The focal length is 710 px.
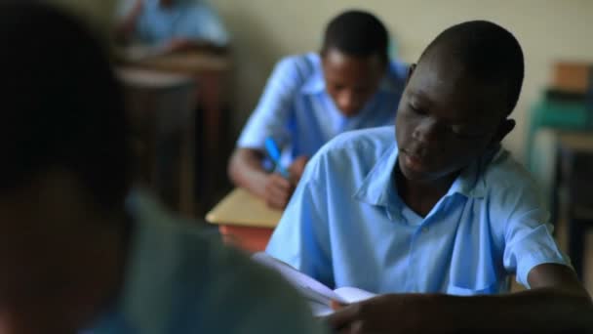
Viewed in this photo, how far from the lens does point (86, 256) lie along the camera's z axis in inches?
17.8

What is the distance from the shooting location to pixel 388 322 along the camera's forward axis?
84cm

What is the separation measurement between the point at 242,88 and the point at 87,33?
4.50 meters

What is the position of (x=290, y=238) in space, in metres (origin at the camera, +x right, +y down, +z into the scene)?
(-0.01, 0.12, 1.21)

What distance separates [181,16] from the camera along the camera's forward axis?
4766mm

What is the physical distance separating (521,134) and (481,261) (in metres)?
3.34

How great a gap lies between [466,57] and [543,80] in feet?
11.6

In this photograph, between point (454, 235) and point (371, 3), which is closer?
point (454, 235)

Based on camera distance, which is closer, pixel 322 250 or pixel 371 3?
pixel 322 250

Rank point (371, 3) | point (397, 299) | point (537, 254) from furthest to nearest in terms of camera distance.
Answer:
point (371, 3) > point (537, 254) > point (397, 299)

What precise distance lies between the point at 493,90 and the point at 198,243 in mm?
684

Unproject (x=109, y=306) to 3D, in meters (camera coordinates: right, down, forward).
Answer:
(-0.13, 0.10, 0.49)

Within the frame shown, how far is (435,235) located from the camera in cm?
117

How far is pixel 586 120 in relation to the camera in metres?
3.71

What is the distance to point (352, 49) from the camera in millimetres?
2041

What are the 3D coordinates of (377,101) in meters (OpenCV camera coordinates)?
(0.25, -0.20, 2.18)

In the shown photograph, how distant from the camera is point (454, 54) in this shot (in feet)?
3.54

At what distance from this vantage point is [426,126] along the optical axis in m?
1.08

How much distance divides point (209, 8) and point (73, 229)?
4.46 meters

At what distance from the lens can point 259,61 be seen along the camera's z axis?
16.0 feet

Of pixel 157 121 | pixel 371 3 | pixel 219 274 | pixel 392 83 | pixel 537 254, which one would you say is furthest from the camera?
pixel 371 3

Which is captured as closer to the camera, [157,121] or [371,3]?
[157,121]

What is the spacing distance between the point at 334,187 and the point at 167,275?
718 millimetres
